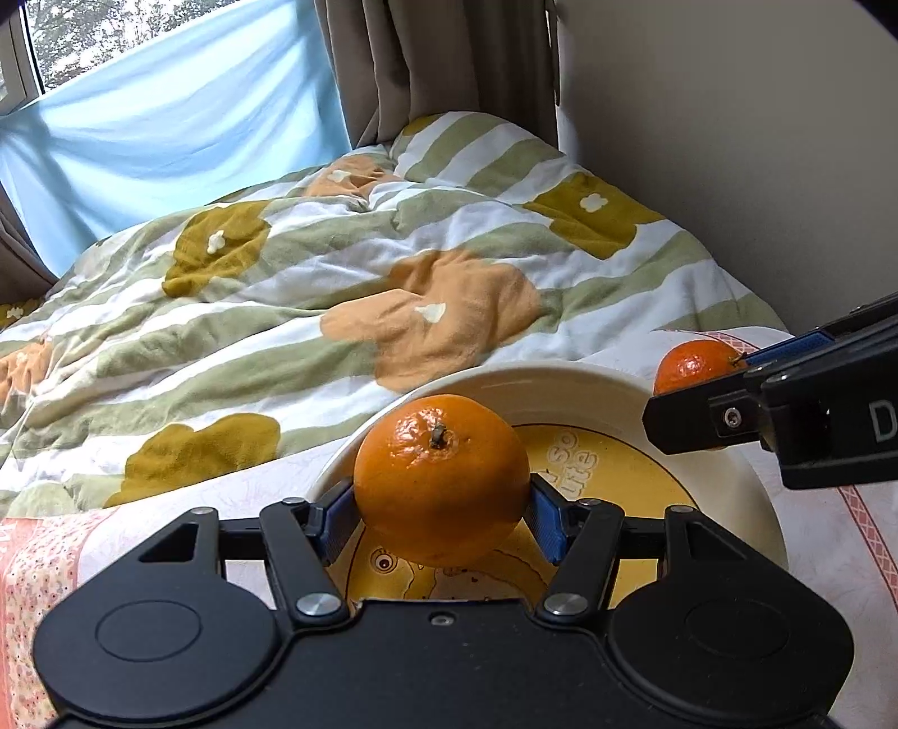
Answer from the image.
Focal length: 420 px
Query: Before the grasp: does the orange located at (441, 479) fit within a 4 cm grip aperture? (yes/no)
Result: No
